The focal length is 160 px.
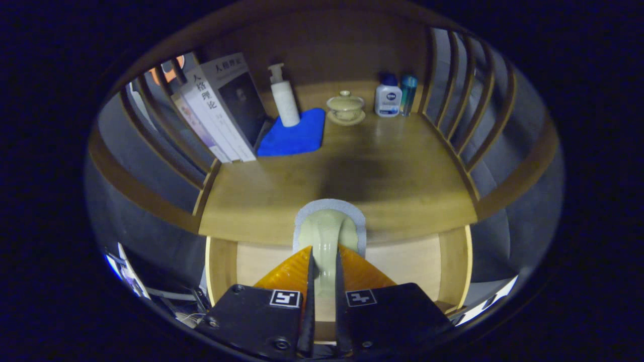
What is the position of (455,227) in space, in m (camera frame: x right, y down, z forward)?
(0.206, 0.081, 0.186)

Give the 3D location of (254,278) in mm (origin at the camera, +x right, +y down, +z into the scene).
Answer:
(-170, 258, 287)

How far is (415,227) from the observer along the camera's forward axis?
0.202 metres

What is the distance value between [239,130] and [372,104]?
322mm

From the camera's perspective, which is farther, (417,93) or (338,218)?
(417,93)

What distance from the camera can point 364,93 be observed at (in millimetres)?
331

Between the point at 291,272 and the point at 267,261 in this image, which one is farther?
the point at 267,261

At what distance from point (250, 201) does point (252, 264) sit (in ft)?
0.639

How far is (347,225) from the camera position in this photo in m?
0.142

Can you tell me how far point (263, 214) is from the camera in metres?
0.245

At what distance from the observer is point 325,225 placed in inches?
5.35

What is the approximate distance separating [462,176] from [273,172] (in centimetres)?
36.9

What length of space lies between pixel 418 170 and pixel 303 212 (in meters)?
0.219

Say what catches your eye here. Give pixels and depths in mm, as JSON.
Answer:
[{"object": "blue cloth", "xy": [294, 136], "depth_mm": 319}, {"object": "teal bottle", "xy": [408, 94], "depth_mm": 294}, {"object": "white pump bottle", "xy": [284, 100], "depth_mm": 305}, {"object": "drawer", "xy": [407, 261], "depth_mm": 268}, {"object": "lidded tea bowl", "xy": [345, 106], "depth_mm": 298}, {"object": "wooden countertop", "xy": [382, 176], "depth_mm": 259}]

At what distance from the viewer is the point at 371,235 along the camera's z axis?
0.680ft

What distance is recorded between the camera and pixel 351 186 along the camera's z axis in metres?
0.256

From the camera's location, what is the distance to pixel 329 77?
0.292m

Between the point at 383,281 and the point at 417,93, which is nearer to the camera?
the point at 383,281
